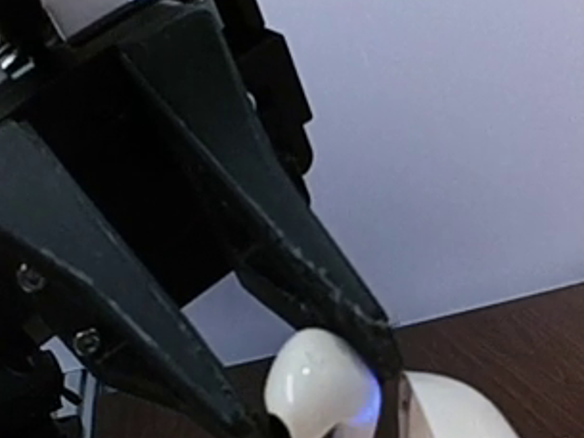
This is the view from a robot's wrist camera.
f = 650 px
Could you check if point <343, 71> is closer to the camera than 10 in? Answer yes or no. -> no
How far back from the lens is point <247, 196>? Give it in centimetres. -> 9.9 cm
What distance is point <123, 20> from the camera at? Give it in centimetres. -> 13.6 cm
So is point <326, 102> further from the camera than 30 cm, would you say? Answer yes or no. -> yes
